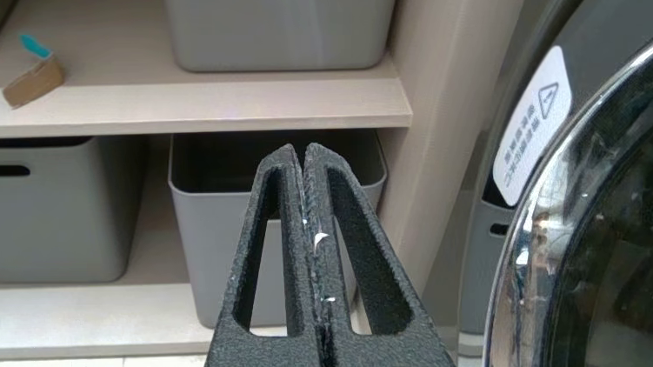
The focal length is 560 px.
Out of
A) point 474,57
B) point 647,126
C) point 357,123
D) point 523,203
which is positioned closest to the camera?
point 647,126

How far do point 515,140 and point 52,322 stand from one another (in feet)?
2.359

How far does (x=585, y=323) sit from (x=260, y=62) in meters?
0.397

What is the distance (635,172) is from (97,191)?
0.622 m

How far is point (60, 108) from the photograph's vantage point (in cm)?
53.4

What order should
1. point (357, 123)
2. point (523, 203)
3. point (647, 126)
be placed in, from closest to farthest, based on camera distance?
1. point (647, 126)
2. point (523, 203)
3. point (357, 123)

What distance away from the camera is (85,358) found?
30.99 inches

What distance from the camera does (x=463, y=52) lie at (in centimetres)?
46.8

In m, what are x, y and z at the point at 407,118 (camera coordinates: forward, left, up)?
(0.571, -0.077, 0.065)

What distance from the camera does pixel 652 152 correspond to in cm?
26.8

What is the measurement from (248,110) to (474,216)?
253 mm

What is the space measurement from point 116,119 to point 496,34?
13.88 inches

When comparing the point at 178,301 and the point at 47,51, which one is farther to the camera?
the point at 178,301

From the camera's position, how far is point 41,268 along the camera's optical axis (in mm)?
797

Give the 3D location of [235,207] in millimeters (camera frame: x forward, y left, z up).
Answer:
(624, 106, -27)

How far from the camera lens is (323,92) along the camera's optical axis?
584 mm

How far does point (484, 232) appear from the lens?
1.300ft

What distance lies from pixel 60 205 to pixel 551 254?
0.610m

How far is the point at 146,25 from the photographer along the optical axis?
0.650 meters

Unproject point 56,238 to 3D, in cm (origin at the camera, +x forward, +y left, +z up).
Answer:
(75.2, 38.8, -7.9)

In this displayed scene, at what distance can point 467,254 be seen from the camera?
425 mm

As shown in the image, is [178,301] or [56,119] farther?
[178,301]
